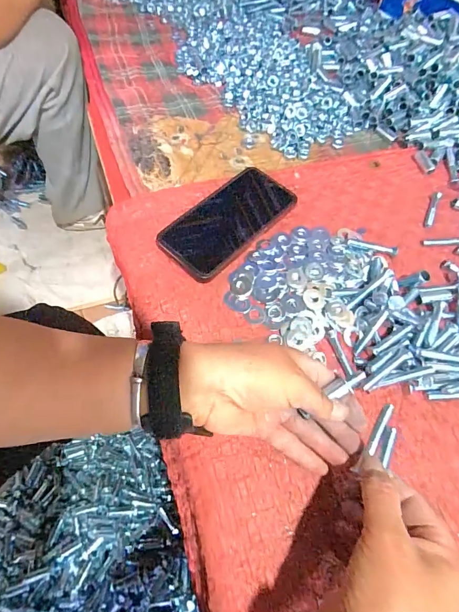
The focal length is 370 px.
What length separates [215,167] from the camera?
0.471m

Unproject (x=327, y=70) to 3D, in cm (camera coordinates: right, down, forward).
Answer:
(16.0, -39.3, 59.9)

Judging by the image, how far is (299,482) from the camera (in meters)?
0.316

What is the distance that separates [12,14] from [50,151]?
0.255 metres

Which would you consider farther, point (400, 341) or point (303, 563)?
point (400, 341)

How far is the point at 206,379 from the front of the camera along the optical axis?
0.812ft

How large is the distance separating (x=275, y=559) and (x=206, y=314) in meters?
0.206

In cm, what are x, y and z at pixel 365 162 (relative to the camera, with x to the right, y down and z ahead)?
(18.3, -19.9, 50.6)

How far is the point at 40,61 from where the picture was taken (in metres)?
0.568

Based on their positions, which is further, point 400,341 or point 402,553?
point 400,341

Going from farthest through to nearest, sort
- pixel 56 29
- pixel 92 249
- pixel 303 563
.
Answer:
pixel 92 249 > pixel 56 29 > pixel 303 563

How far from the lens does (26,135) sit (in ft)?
2.178

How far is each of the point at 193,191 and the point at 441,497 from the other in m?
0.382

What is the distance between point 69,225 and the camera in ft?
2.969

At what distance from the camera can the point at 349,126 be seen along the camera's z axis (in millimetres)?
536

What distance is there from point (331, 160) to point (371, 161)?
56 millimetres

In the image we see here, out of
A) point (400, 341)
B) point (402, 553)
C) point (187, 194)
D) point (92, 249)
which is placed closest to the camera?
point (402, 553)

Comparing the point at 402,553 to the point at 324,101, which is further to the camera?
the point at 324,101

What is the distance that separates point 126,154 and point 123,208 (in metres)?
0.092

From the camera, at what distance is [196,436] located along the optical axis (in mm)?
327

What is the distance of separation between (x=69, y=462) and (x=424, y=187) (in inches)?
28.65

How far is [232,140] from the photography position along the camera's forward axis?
0.504 m

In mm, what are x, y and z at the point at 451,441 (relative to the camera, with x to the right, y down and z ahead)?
(192, 116, 352)
